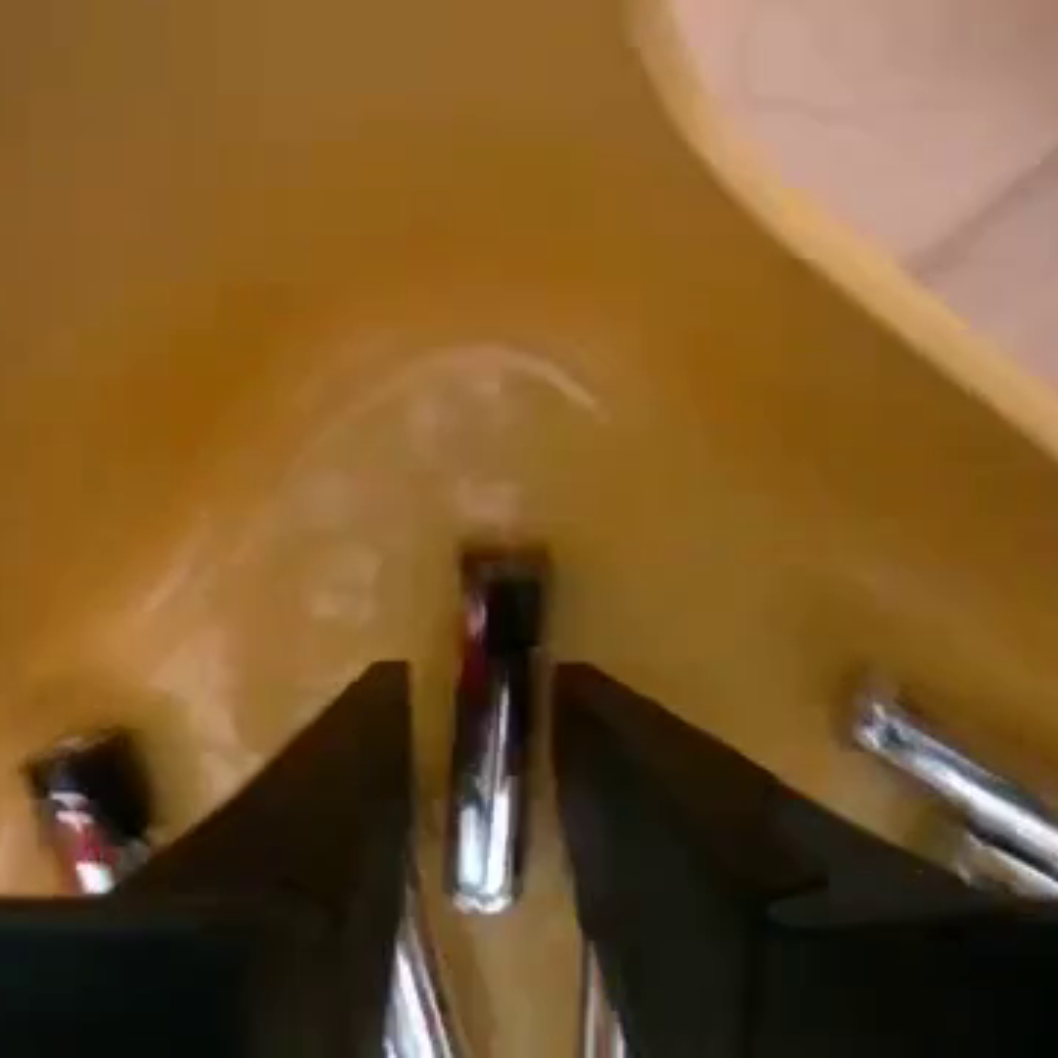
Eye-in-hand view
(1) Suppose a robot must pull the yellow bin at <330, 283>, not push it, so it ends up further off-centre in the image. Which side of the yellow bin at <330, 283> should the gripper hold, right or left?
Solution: Left
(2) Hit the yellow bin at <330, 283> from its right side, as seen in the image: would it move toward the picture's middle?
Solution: No
